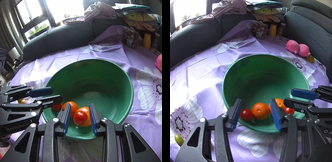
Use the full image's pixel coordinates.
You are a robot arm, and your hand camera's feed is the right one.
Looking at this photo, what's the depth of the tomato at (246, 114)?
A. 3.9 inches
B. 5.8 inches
B

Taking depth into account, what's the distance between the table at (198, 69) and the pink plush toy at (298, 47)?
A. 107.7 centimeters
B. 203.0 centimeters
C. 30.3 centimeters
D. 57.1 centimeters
D

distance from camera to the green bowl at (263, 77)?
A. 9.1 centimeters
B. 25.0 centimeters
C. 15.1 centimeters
B

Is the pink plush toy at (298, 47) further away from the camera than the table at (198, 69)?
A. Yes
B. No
A

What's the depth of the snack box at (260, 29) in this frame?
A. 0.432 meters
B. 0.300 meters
A

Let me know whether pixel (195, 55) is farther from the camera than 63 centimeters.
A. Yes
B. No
B

